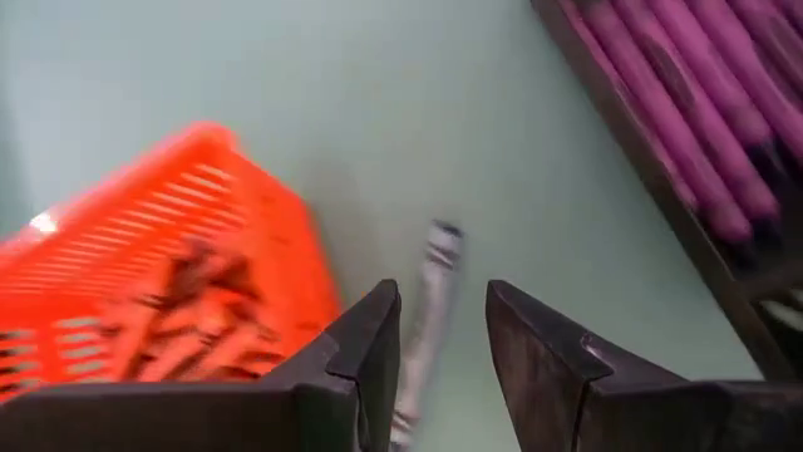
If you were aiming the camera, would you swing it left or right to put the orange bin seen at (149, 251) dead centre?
Left.
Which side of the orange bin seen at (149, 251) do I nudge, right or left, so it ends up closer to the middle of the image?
Left.
